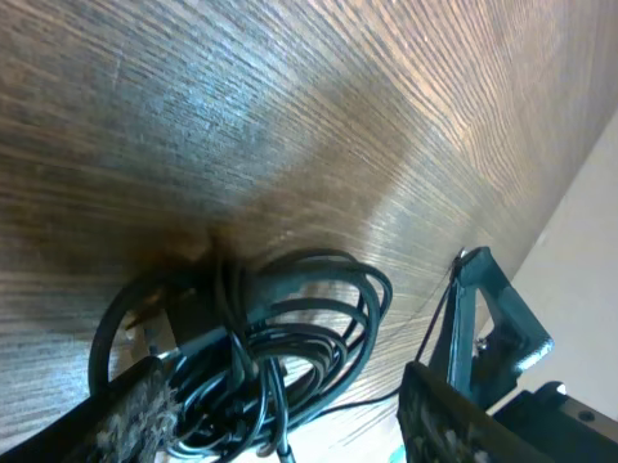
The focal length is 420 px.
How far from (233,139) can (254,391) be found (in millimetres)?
74

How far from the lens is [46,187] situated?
0.078 m

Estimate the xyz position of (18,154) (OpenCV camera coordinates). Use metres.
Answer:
(-0.052, -0.014, 0.072)

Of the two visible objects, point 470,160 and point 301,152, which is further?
point 470,160

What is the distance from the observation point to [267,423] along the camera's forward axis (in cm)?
13.3

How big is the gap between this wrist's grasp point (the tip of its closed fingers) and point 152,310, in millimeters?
41

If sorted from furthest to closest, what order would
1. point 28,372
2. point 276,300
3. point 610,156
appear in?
point 610,156, point 276,300, point 28,372

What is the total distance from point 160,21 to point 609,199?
0.739 meters

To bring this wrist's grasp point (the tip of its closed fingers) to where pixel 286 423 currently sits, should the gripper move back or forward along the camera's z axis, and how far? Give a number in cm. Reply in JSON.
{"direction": "forward", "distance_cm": 4.4}

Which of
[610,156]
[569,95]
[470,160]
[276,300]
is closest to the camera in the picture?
[276,300]

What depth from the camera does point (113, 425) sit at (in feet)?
0.217

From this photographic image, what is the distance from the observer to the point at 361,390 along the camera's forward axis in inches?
12.55

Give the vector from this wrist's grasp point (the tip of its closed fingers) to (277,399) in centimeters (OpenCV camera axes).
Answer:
(-0.4, 1.9, 3.7)

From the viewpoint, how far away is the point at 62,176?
0.079 metres

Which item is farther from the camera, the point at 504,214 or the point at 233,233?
the point at 504,214

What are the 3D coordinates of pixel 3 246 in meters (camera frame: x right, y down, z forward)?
(-0.059, 0.003, 0.077)

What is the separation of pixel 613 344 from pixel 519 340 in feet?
1.891

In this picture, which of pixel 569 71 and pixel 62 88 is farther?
pixel 569 71

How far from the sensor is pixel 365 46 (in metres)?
0.130

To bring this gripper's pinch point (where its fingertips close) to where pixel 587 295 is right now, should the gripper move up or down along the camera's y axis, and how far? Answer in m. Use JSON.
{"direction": "down", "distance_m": 0.063}

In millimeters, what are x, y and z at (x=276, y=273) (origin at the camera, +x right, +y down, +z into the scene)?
(-12, 15, 148)

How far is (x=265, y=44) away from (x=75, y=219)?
2.38 inches

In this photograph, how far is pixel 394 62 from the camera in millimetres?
147

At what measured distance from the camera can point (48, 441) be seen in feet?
0.183

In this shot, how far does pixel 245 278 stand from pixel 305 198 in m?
0.035

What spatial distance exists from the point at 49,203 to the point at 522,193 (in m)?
0.425

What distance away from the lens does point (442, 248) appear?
29.8 cm
